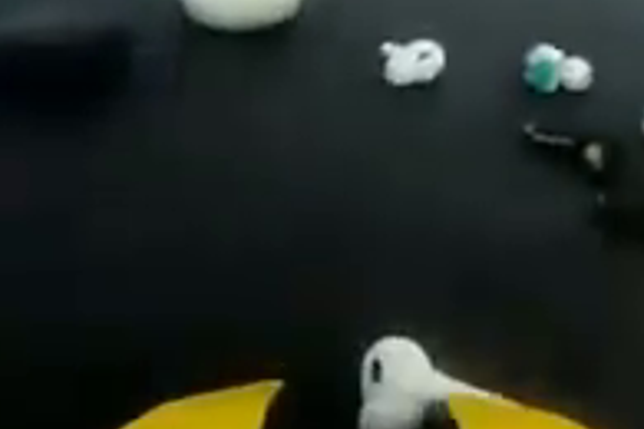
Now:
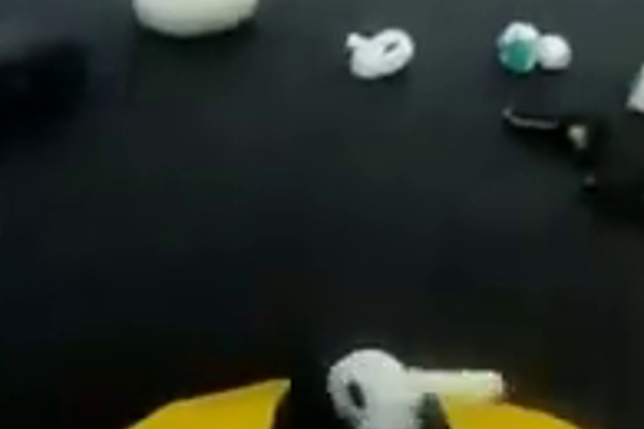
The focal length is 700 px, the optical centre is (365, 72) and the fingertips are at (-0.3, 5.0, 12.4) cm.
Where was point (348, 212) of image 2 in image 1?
[378, 210]
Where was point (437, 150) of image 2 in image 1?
[461, 159]
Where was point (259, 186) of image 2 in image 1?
[296, 178]
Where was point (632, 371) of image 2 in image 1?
[637, 379]
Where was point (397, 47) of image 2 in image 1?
[430, 57]
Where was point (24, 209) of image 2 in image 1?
[70, 183]
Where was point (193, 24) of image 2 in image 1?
[238, 20]
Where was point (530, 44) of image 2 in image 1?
[554, 65]
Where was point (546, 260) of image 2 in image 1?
[560, 271]
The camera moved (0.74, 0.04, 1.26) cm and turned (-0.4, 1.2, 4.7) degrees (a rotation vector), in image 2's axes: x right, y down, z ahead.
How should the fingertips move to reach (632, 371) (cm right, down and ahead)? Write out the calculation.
In image 1: (637, 379)
Lens distortion: significant, but it mostly cancels in the depth
With the camera's turn undone = (637, 379) rotated by (0.4, -1.2, -4.7) degrees = (643, 348)
Disparity in y = 348 - 371 = -23 px
Pixels from centre = 348 - 72 = 276 px
Depth = (focal length * move down - pixels from centre * move ahead) / disparity = (700 * 0.04 - 276 * 1.26) / (-23) = (28 - 347.76) / (-23) = -319.76 / (-23) = 13.9 cm
Right of the camera: about 6.0 cm
Down from the camera: about 6.7 cm
From the fingertips = (right, down, depth) - fingertips = (6.0, 6.7, 13.9) - (-0.3, 5.0, 12.4) = (6.3, 1.7, 1.5) cm
Is that point where the fingertips would close? no
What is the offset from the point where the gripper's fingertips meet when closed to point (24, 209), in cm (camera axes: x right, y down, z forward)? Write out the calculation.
In image 1: (70, 183)
Lens distortion: too large to triangulate
Depth: about 16.7 cm
Right of the camera: about -9.0 cm
Down from the camera: about 3.6 cm
From the fingertips = (right, down, depth) - fingertips = (-9.0, 3.6, 16.7) - (-0.3, 5.0, 12.4) = (-8.7, -1.4, 4.3) cm
Is that point where the fingertips would close? no
